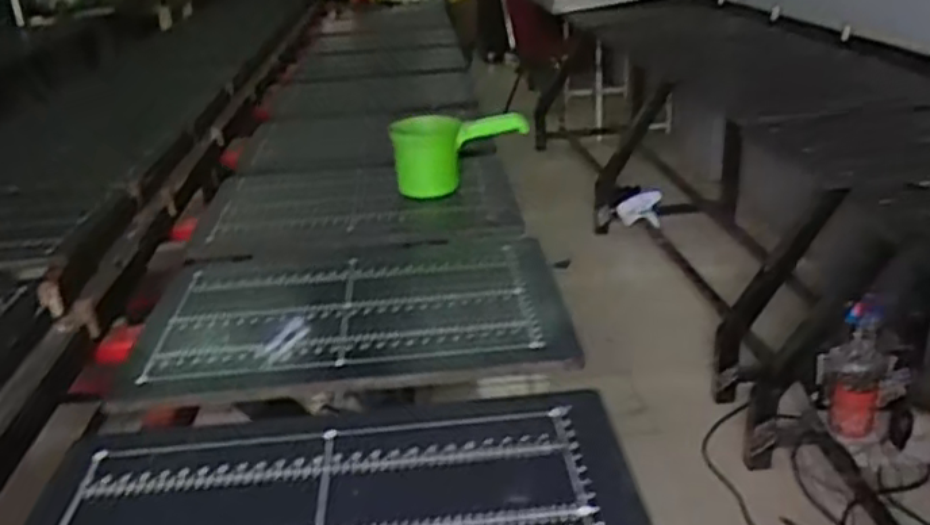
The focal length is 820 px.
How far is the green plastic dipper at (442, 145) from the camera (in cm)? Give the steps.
Edge pixels: (388, 134), (529, 130)
Real size ≈ 28.2 cm
Size in the image = √((529 - 388)² + (134 - 130)²) = 141 px
Distance from the camera = focal length · real size / size in the image = 820 · 28.2 / 141 = 164.0 cm
